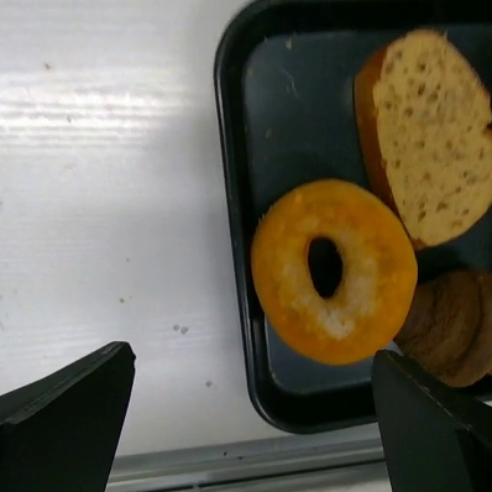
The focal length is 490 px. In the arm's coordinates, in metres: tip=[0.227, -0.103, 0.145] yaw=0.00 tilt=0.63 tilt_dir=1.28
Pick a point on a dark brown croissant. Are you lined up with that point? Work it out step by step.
Dark brown croissant: at (465, 328)
Where the gripper would land if lowered straight down: (212, 262)
Gap right in the image ≈ 0.136 m
Gap up in the image ≈ -0.032 m
Image right, in the arm's axes = (cos(yaw), sin(yaw)) = (cos(0.00), sin(0.00)) = (1.000, 0.000)
Image up, in the arm's axes = (-sin(yaw), cos(yaw)) = (0.000, 1.000)
Move = gap right × image right + gap up × image up = 0.136 × (1.000, 0.000) + (-0.032) × (0.000, 1.000) = (0.136, -0.032) m
Target = tip + move = (0.227, -0.103) + (0.136, -0.032) = (0.363, -0.135) m
Distance to move = √(0.136² + (-0.032)²) = 0.140 m
Lined up (within 0.02 m)? 0.140 ≥ 0.02, so no
